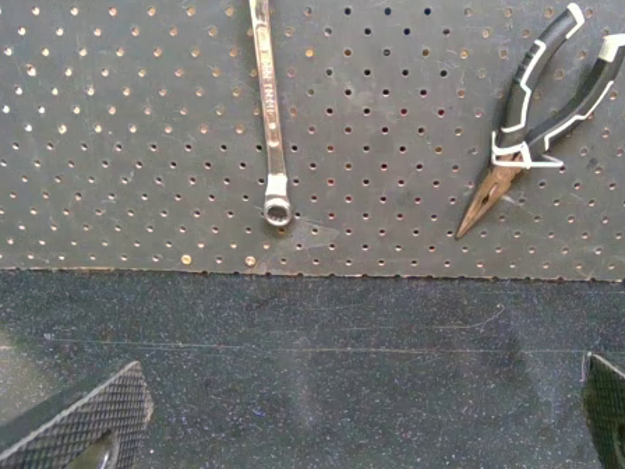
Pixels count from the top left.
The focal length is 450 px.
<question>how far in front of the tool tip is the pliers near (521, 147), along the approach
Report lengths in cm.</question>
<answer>That'd be 22.9 cm.</answer>
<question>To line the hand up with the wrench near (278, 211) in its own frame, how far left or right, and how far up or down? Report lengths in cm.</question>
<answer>The gripper should go 7.4 cm left and 7.5 cm down.</answer>
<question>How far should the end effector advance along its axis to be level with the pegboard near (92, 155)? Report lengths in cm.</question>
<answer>Around 23.8 cm to go.</answer>
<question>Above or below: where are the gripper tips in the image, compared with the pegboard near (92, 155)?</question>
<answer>In the image, the gripper tips are below the pegboard near (92, 155).</answer>
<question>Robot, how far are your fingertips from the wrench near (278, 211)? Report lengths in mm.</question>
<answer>About 259 mm from the wrench near (278, 211).</answer>
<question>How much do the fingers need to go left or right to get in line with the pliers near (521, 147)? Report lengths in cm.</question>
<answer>Approximately 9.7 cm right.</answer>
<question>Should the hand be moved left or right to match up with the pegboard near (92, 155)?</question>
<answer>Left, that's it.</answer>
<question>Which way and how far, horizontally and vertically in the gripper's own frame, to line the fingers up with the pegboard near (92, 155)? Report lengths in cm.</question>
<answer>Go 21.2 cm left and 3.4 cm down.</answer>
